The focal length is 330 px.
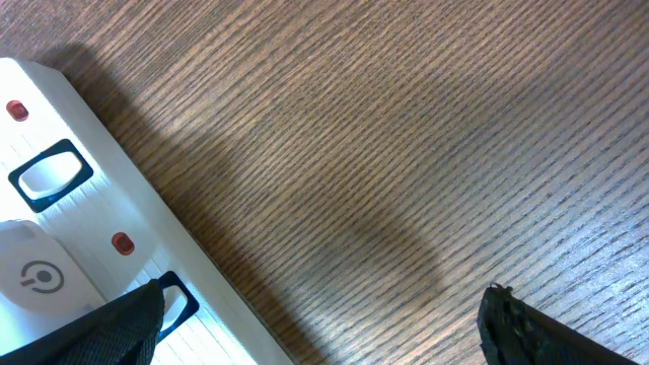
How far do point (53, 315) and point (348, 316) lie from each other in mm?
84

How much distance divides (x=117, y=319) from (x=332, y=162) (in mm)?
73

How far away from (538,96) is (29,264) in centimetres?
14.8

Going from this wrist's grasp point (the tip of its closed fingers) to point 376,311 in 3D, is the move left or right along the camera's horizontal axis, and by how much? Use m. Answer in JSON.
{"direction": "right", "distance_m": 0.019}

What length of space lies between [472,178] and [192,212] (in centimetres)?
9.8

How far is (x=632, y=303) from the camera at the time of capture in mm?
104

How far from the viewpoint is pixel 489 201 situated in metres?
0.107

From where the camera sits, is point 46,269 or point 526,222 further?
point 526,222

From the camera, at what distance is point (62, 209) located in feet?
0.326

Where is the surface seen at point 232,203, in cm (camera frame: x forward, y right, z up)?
(11.8, -3.2, -0.8)

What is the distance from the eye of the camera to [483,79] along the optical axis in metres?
0.104

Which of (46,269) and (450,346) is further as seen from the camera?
(450,346)

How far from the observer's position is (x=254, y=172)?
116 millimetres

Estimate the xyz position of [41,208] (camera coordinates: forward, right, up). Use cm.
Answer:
(9.9, -8.5, -0.8)

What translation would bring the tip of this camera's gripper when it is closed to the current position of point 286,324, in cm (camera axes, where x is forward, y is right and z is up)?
(2.4, -1.2, -1.7)

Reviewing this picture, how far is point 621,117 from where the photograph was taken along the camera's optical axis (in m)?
0.101

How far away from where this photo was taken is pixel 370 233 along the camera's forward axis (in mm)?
113

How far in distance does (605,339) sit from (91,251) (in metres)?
0.165

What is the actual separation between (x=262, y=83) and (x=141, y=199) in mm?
56

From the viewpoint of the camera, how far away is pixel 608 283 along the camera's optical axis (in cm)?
10.5

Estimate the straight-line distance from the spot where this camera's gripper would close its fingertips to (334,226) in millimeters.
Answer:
28

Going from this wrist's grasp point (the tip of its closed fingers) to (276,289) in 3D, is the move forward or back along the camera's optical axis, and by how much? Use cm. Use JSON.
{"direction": "forward", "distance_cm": 2.3}

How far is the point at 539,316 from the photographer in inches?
2.87

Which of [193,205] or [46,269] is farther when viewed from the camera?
[193,205]

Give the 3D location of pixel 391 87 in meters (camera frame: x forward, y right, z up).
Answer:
(0.108, 0.023, 0.031)
